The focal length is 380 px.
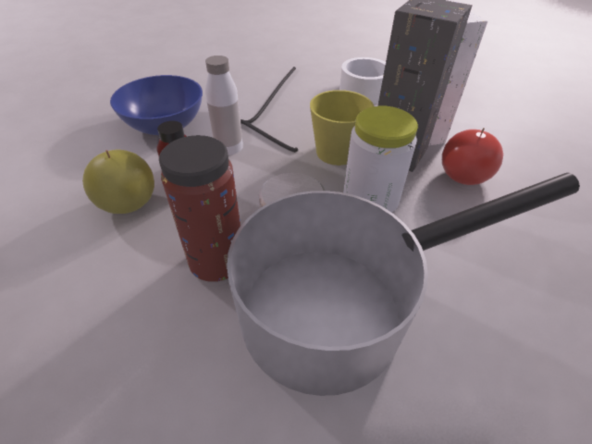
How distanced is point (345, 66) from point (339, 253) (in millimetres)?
412

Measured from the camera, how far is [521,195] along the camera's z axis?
1.160ft

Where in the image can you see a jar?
(380, 154)

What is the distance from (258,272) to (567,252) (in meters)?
0.370

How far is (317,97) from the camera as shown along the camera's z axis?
0.552m

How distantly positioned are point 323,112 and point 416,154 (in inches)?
5.98

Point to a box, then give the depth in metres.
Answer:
(422, 62), 0.455 metres

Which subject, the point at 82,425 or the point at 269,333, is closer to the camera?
the point at 269,333

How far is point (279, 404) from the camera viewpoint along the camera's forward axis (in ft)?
1.090

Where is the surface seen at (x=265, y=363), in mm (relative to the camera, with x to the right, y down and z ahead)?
(-26, 124, 332)

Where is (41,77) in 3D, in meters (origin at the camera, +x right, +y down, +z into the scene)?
(-0.507, -0.288, 0.755)

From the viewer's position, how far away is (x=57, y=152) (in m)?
0.583

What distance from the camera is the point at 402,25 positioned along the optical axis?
0.440 metres

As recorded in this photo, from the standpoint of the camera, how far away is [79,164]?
0.564 meters

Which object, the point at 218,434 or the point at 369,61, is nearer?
the point at 218,434

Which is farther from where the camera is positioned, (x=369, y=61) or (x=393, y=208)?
(x=369, y=61)

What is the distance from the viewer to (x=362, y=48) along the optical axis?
2.857 feet

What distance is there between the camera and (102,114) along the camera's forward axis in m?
0.661

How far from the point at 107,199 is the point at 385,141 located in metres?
0.325
